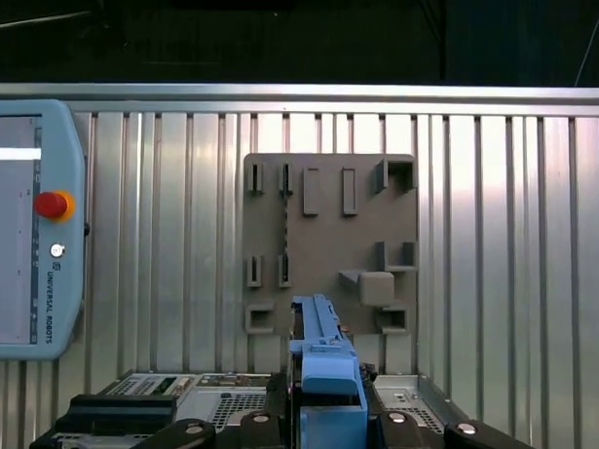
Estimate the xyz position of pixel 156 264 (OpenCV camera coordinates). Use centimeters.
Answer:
(-17.3, 4.8, 46.2)

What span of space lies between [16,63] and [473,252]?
5.053 feet

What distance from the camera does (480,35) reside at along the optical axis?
1.341 m

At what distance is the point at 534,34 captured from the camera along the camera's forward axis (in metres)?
1.353

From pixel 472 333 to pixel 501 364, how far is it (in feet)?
0.169

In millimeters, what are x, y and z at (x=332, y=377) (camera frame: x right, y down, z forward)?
(11, 49, 122)

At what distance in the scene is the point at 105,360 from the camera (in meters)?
0.454

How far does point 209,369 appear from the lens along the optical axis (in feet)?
1.493

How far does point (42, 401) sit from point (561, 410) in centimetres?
63.1

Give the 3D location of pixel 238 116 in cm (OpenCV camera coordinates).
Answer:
(-7.5, -13.2, 47.5)

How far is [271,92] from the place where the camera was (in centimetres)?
47.6

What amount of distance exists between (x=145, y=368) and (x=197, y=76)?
109.5 cm

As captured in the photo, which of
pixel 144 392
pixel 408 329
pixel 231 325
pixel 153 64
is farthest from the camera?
pixel 153 64

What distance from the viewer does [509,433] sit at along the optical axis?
1.510ft

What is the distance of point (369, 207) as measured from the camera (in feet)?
1.519

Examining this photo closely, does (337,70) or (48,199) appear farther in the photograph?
(337,70)

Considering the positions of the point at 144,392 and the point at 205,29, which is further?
the point at 205,29

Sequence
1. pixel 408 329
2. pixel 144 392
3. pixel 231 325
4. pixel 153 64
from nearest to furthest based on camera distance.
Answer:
pixel 144 392 < pixel 408 329 < pixel 231 325 < pixel 153 64

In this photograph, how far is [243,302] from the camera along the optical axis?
458 mm

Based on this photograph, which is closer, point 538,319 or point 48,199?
point 48,199

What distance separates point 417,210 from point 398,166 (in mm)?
64

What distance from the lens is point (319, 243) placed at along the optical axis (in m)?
0.460

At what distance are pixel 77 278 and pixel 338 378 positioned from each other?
39.4 centimetres
